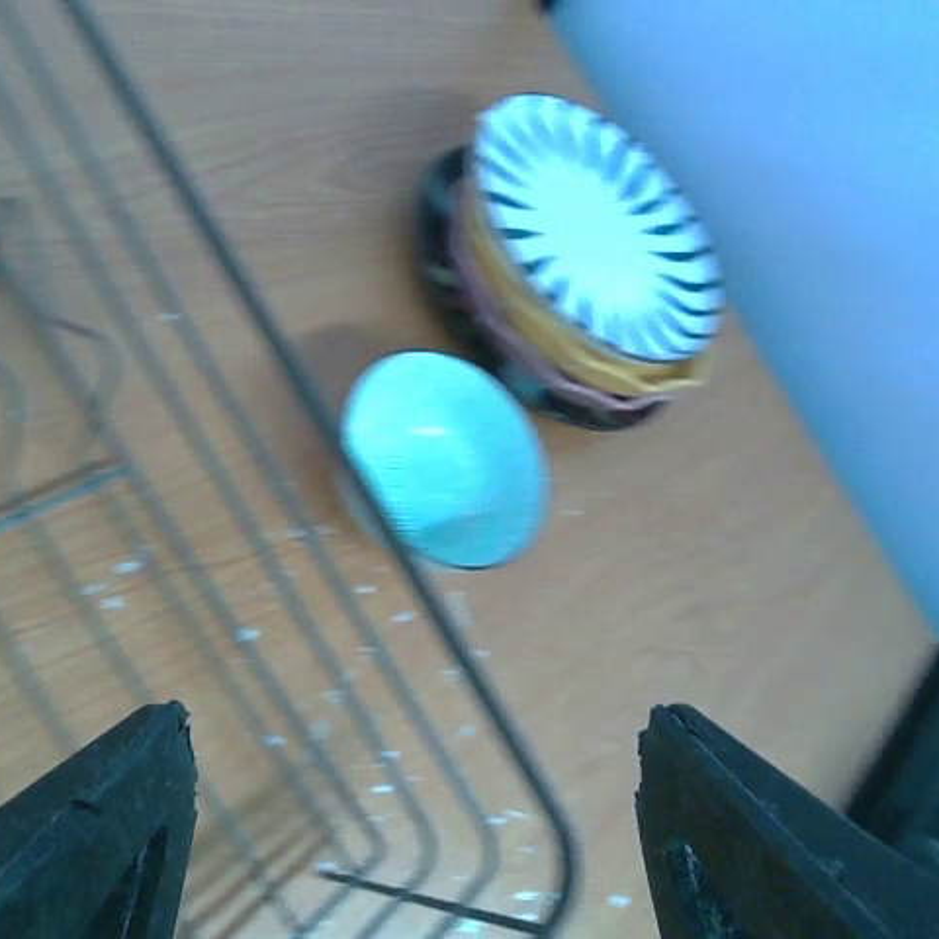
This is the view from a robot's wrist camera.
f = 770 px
Left or right: where is the pale blue-green bowl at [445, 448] relative to the jaws?

right

Is the gripper currently to the right of the dish rack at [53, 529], so that it must move left?

yes

What distance separates the dish rack from the camera (millimetres)?

311 mm

How far off is the pale blue-green bowl from whoever took this picture (millimetres)?

408 mm

